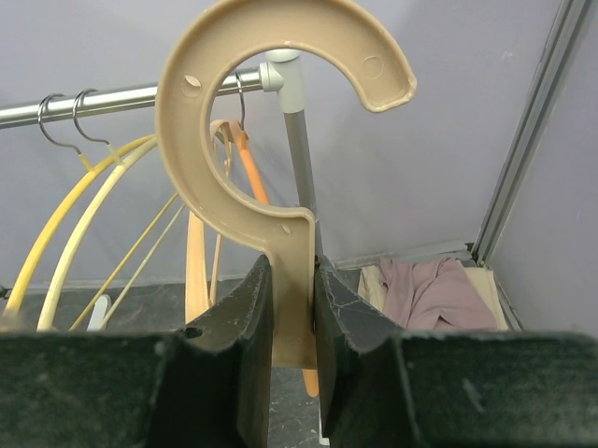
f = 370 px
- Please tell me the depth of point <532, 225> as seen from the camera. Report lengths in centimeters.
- 68 centimeters
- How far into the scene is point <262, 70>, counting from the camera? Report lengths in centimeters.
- 31 centimeters
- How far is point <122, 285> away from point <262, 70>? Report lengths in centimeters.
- 73 centimeters
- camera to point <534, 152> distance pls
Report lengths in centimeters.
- 64 centimeters
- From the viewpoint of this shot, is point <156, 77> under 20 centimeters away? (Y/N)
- N
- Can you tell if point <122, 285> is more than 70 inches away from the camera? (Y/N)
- N
